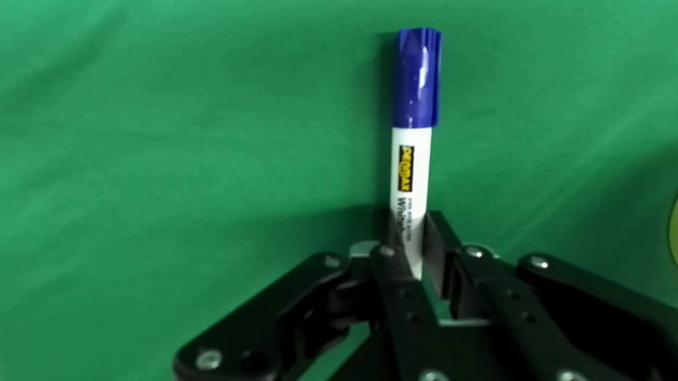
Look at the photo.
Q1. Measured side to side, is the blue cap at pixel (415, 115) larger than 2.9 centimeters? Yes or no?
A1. No.

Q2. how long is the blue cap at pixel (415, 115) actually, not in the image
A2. Around 3.6 centimeters.

